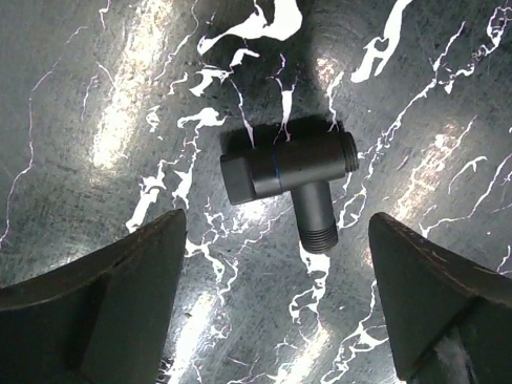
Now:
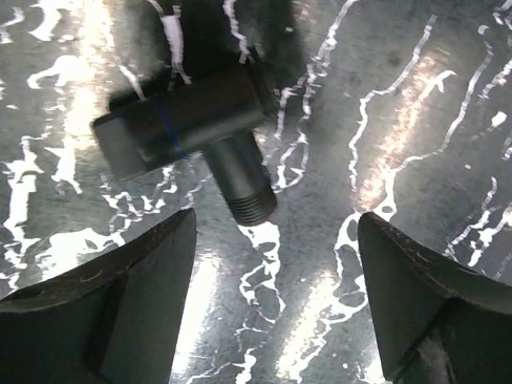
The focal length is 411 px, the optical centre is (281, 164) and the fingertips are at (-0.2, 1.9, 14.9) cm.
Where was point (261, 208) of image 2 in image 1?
[328, 240]
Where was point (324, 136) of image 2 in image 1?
[380, 193]
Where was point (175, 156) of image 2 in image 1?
[277, 191]
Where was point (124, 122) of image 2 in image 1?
[246, 161]
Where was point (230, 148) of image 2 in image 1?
[314, 191]
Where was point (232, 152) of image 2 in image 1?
[315, 194]
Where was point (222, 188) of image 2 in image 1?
[299, 221]
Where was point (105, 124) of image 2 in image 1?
[232, 160]
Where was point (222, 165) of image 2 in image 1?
[306, 203]
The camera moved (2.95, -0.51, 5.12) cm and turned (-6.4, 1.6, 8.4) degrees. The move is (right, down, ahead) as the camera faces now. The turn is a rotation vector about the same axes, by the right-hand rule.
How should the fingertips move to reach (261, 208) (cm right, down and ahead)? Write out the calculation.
In image 1: (328, 240)
Lens distortion: small
Corrected for the turn = (328, 240) rotated by (6.4, -1.6, -8.4) degrees = (323, 187)
Disparity in x = 323 − 261 = 62 px
Pixels from centre = 323 − 281 = 42 px
Depth = (focal length × move right − pixels from centre × move ahead) ÷ disparity = (411 × 2.95 − 42 × 5.12) ÷ 62 = (1212.45 − 215.04) ÷ 62 = 997.41 ÷ 62 = 16.1 cm
Right of the camera = (x − centre x) × depth ÷ focal length = (261 − 281) × 16.1 ÷ 411 = -0.8 cm
Down from the camera = (y − centre y) × depth ÷ focal length = (208 − 164) × 16.1 ÷ 411 = 1.7 cm
From the fingertips = (right, down, depth) − fingertips = (-0.8, 1.7, 16.1) − (-0.2, 1.9, 14.9) = (-0.6, -0.2, 1.2) cm
Is that point where the fingertips would close? maybe
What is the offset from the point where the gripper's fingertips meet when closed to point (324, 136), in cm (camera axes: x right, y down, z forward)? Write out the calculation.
In image 1: (380, 193)
Lens distortion: small
Corrected for the turn = (380, 193) rotated by (6.4, -1.6, -8.4) degrees = (368, 133)
Disparity in x = 368 − 324 = 44 px
Pixels from centre = 368 − 281 = 87 px
Depth = (focal length × move right − pixels from centre × move ahead) ÷ disparity = (411 × 2.95 − 87 × 5.12) ÷ 44 = (1212.45 − 445.44) ÷ 44 = 767.01 ÷ 44 = 17.4 cm
Right of the camera = (x − centre x) × depth ÷ focal length = (324 − 281) × 17.4 ÷ 411 = 1.8 cm
Down from the camera = (y − centre y) × depth ÷ focal length = (136 − 164) × 17.4 ÷ 411 = -1.2 cm
From the fingertips = (right, down, depth) − fingertips = (1.8, -1.2, 17.4) − (-0.2, 1.9, 14.9) = (2.0, -3.1, 2.5) cm
Is that point where the fingertips would close? no
